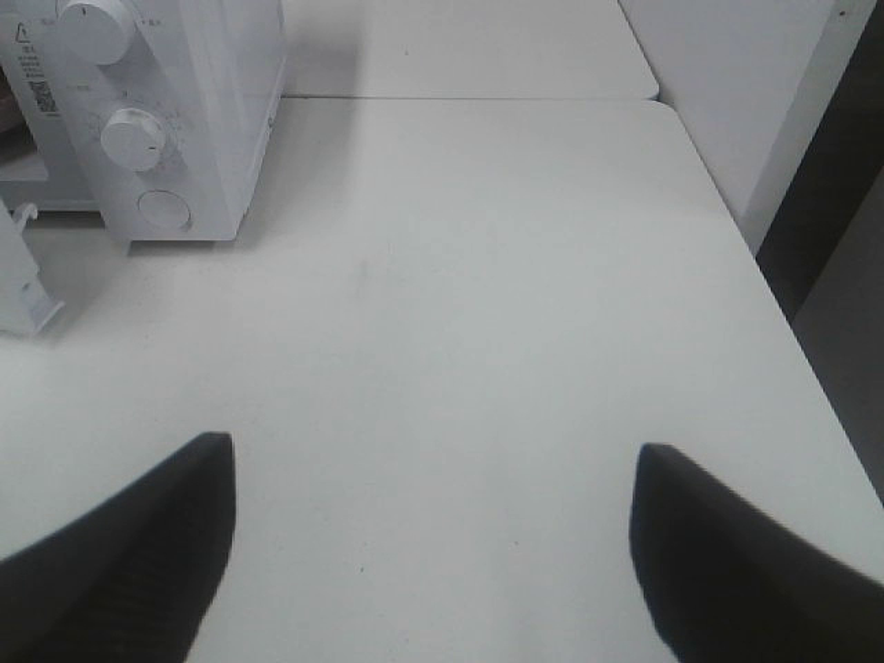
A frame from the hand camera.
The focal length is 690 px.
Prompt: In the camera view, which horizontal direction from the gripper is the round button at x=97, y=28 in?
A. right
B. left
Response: B

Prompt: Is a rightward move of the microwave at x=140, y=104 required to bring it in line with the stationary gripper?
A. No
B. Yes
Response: B

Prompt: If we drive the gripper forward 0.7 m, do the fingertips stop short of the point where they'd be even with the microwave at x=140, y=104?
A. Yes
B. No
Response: B

